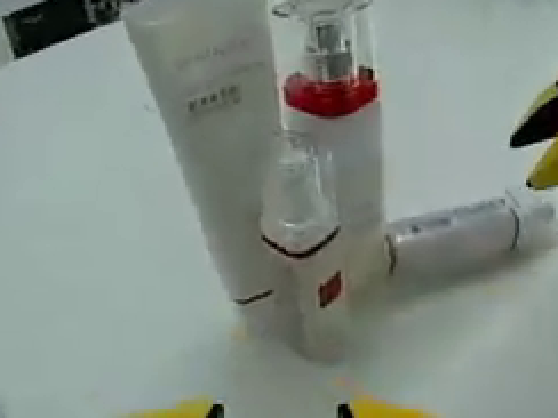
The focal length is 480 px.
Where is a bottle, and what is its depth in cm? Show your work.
Location: (303, 238)
Opposite edges: (269, 249), (344, 244)
Apparent size = √((344 − 269)² + (249 − 244)²) = 75 px
Physical size ≈ 3.3 cm
Distance from the camera = focal length × physical size ÷ apparent size = 480 × 3.3 ÷ 75 = 21.1 cm
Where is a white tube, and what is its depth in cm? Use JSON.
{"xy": [200, 39], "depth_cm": 17.7}
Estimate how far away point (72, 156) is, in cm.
49.1
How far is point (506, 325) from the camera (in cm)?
23.8
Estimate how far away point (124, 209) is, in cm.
39.1
